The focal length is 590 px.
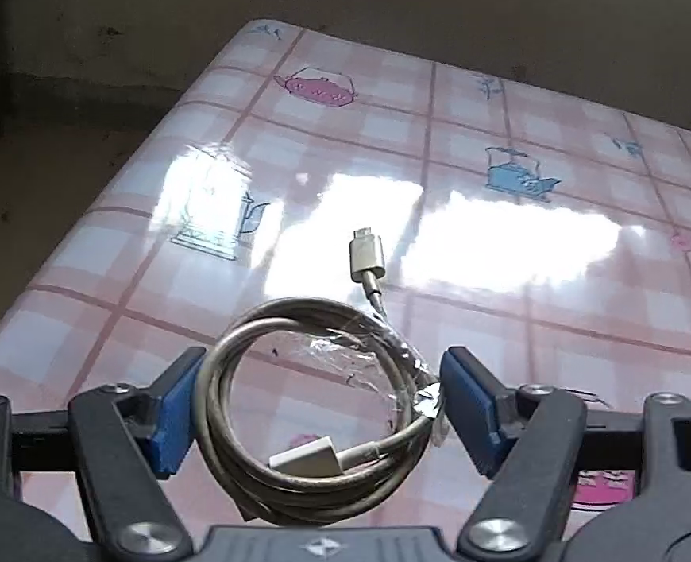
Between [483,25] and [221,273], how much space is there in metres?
0.85

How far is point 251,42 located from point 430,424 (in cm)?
41.0

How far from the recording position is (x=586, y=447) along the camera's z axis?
0.305 feet

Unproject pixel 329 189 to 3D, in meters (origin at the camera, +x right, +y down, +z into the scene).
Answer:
(-0.009, -0.052, 0.333)

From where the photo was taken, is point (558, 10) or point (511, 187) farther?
point (558, 10)

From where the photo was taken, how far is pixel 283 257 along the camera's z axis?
0.29 m

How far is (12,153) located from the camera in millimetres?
930

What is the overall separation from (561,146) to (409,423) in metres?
0.35

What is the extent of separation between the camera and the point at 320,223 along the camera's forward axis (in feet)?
1.01

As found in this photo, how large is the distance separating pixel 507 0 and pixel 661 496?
1.01m

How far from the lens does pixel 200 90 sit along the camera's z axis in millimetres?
388

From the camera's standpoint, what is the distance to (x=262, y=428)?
0.716 feet

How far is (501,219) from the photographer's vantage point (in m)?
0.34

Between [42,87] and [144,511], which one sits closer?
[144,511]

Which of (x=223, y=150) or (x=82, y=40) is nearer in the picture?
(x=223, y=150)

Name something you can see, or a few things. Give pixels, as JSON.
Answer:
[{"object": "coiled cable", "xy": [314, 439]}]

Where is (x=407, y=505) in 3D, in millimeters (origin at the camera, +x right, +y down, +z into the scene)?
(23, 83, 207)

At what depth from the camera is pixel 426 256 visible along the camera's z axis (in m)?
0.30
